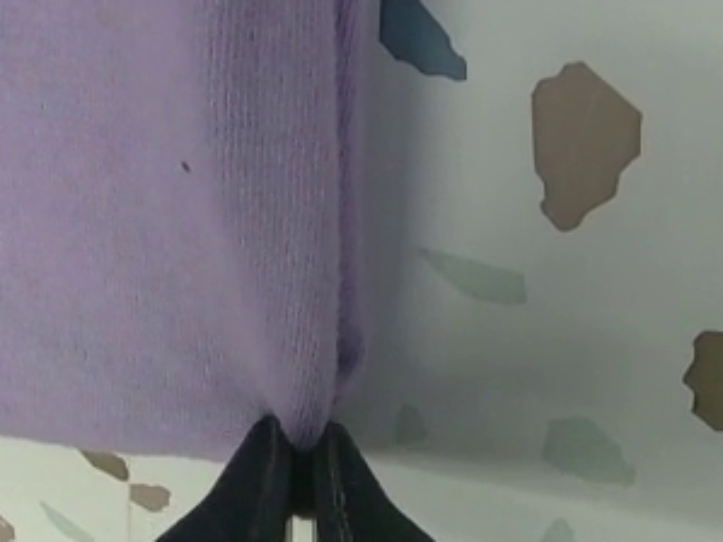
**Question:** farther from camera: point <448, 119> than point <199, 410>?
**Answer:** No

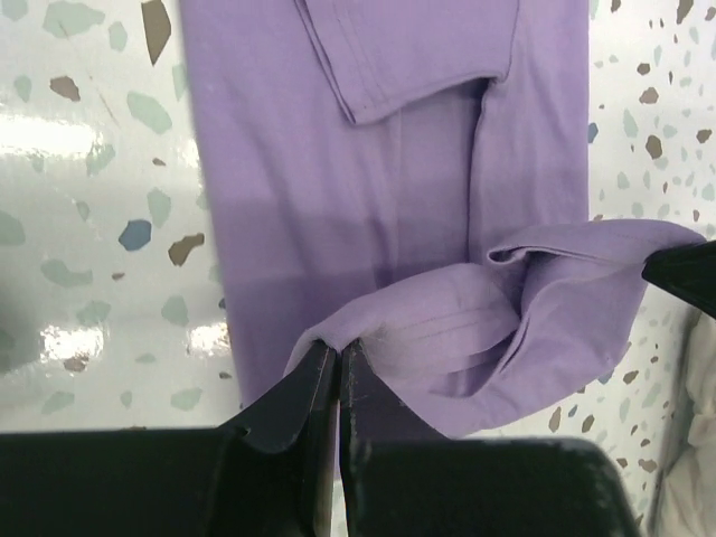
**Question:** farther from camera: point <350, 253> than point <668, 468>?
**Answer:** No

